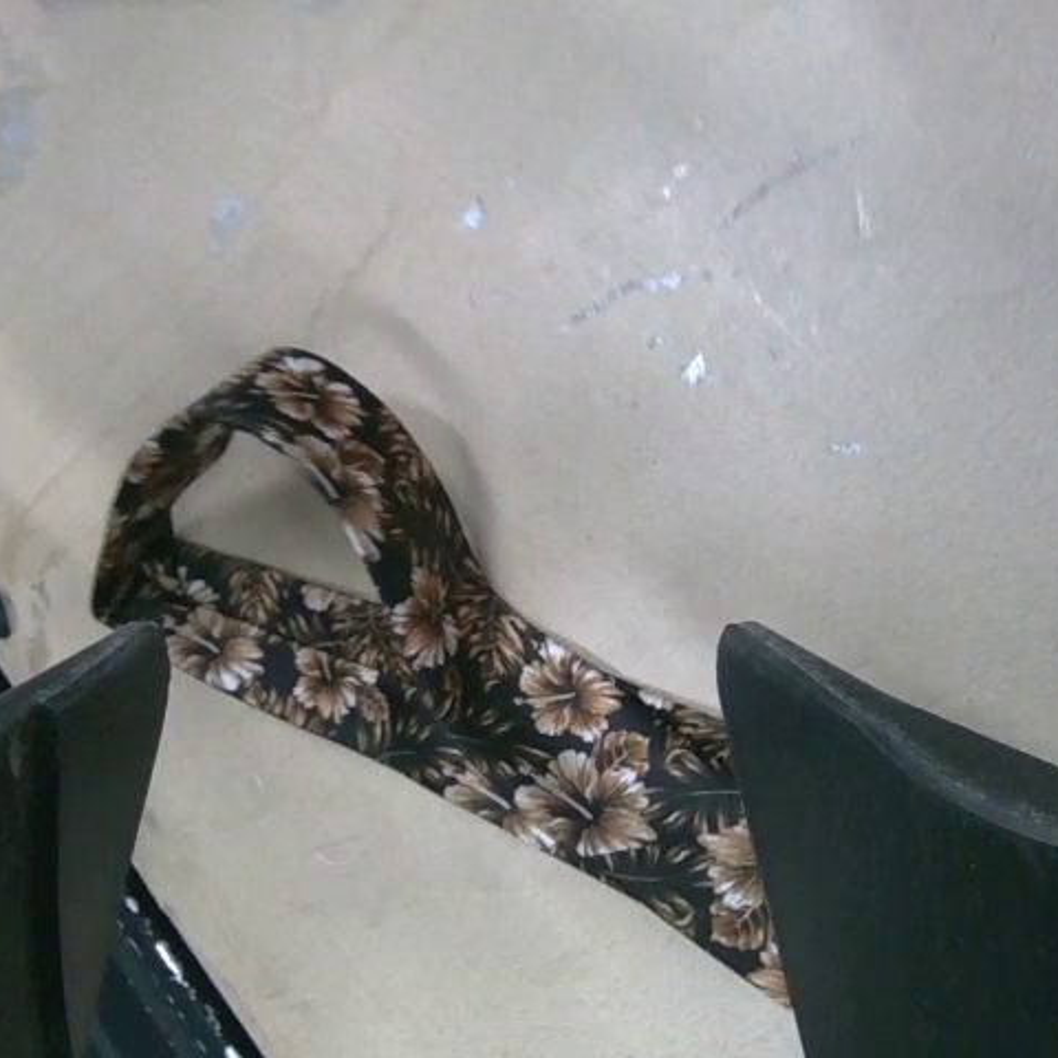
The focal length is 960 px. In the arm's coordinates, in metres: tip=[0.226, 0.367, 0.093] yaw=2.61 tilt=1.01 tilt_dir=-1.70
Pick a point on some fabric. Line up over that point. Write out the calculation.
Fabric: at (567, 715)
Going straight down, the gripper lands at: (637, 611)
Gap right in the image ≈ -0.014 m
Gap up in the image ≈ -0.023 m
Image right, in the arm's axes = (cos(yaw), sin(yaw)) = (cos(2.61), sin(2.61)) = (-0.862, 0.507)
Image up, in the arm's axes = (-sin(yaw), cos(yaw)) = (-0.507, -0.862)
Move = gap right × image right + gap up × image up = -0.014 × (-0.862, 0.507) + (-0.023) × (-0.507, -0.862) = (0.024, 0.013) m
Goal = tip + move = (0.226, 0.367) + (0.024, 0.013) = (0.250, 0.380) m
Length of the move = √(0.024² + 0.013²) = 0.027 m
Already lined up (within 0.02 m)? 0.027 ≥ 0.02, so no
